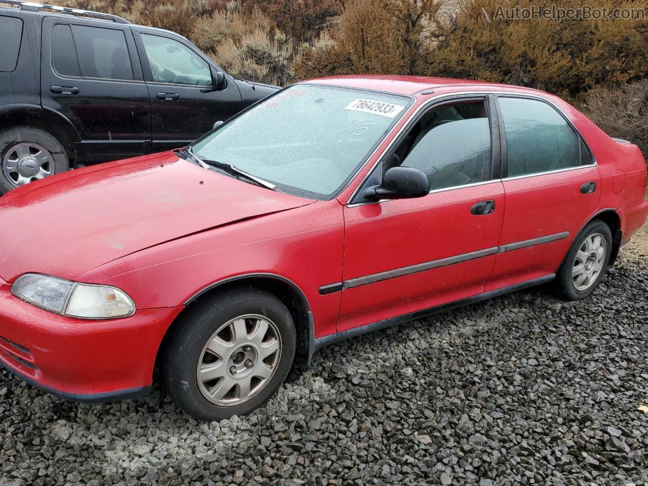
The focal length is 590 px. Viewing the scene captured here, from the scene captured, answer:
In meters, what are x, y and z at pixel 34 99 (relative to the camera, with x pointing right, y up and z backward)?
(-2.86, 1.41, -5.75)

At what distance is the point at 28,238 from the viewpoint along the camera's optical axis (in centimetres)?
277

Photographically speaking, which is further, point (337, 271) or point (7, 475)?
point (337, 271)

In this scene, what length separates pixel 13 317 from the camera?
2.47 m

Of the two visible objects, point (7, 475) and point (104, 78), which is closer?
point (7, 475)

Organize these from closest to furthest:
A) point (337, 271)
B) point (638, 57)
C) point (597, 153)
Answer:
point (337, 271) < point (597, 153) < point (638, 57)

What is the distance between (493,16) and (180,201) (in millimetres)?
7901

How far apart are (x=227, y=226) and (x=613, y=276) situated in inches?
156

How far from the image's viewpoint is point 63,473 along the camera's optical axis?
2515 mm

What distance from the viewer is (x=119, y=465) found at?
260 centimetres

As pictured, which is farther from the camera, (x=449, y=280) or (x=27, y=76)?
(x=27, y=76)

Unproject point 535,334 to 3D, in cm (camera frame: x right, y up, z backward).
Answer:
(146, -63, -409)

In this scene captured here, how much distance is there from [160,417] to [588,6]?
912cm

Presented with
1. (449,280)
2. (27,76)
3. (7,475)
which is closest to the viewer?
(7,475)

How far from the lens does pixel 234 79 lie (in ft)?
23.9

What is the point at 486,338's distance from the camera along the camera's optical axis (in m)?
3.97

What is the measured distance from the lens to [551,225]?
4.07 m

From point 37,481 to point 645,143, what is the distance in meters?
7.74

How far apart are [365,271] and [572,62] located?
722cm

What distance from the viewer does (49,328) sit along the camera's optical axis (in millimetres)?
2394

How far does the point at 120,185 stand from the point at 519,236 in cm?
251

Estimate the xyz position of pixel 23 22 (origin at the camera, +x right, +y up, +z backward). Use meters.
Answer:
(-2.96, 2.18, -5.75)

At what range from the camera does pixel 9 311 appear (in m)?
2.50
